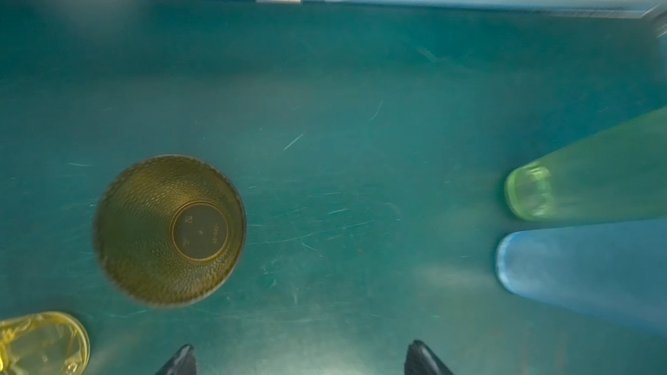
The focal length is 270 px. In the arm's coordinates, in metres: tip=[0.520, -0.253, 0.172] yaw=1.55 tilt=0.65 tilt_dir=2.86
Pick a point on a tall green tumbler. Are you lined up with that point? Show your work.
Tall green tumbler: at (623, 174)
Where the gripper would land, going straight down: (264, 288)
Offset right in the picture ≈ 0.267 m
Offset up in the picture ≈ 0.086 m
Picture right, in the arm's axes = (cos(yaw), sin(yaw)) = (cos(1.55), sin(1.55)) = (0.021, 1.000)
Picture up, in the arm's axes = (-sin(yaw), cos(yaw)) = (-1.000, 0.021)
Move = offset right × picture right + offset up × picture up = 0.267 × (0.021, 1.000) + 0.086 × (-1.000, 0.021) = (-0.080, 0.269) m
Target = tip + move = (0.520, -0.253) + (-0.080, 0.269) = (0.440, 0.016) m
Length of the move = √((-0.080)² + 0.269²) = 0.281 m
Lined up (within 0.02 m)? 0.281 ≥ 0.02, so no
